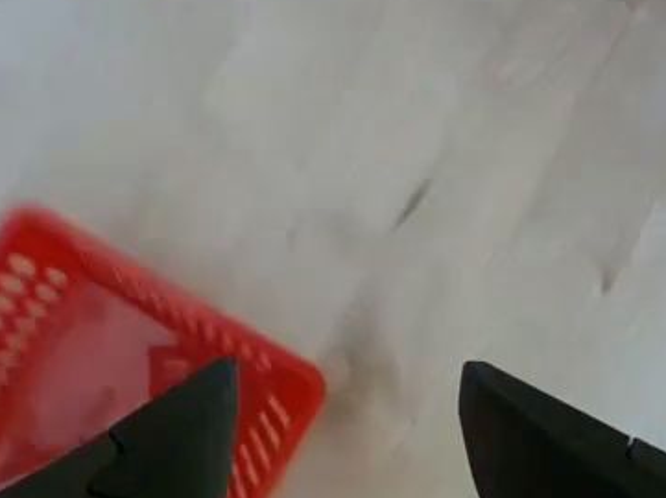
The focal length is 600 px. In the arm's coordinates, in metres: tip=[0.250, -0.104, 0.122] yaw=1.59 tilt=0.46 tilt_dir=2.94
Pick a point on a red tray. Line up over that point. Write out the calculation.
Red tray: pixel (67, 395)
Going straight down, the gripper lands at: (299, 367)
Error right in the picture ≈ -0.084 m
Error up in the picture ≈ -0.012 m
Picture right, in the arm's axes = (cos(yaw), sin(yaw)) = (cos(1.59), sin(1.59)) = (-0.019, 1.000)
Picture up, in the arm's axes = (-sin(yaw), cos(yaw)) = (-1.000, -0.019)
Move = error right × picture right + error up × picture up = -0.084 × (-0.019, 1.000) + (-0.012) × (-1.000, -0.019) = (0.014, -0.084) m
New position = tip + move = (0.250, -0.104) + (0.014, -0.084) = (0.264, -0.188) m
Distance to move = √(0.014² + (-0.084)²) = 0.085 m
Lined up before moving (within 0.02 m)? 0.085 ≥ 0.02, so no
